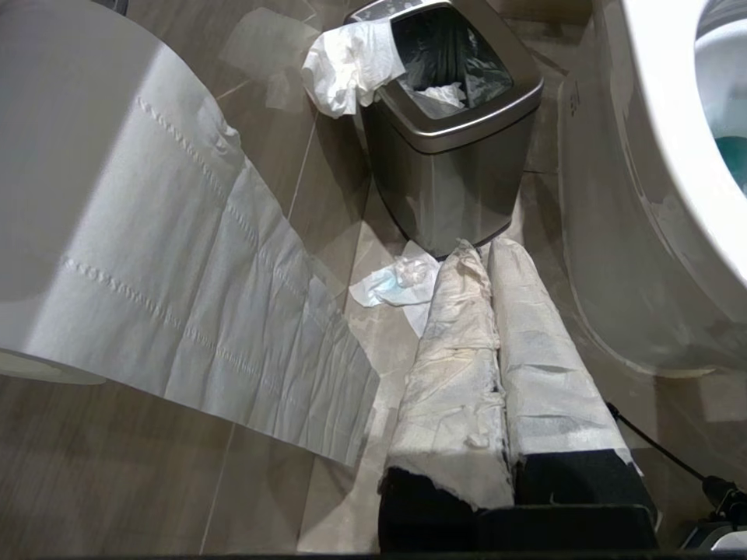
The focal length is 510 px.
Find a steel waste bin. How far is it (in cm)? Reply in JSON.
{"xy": [448, 155], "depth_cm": 56.8}
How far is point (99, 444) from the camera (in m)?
0.278
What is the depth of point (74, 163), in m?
0.135
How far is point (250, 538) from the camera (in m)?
0.505
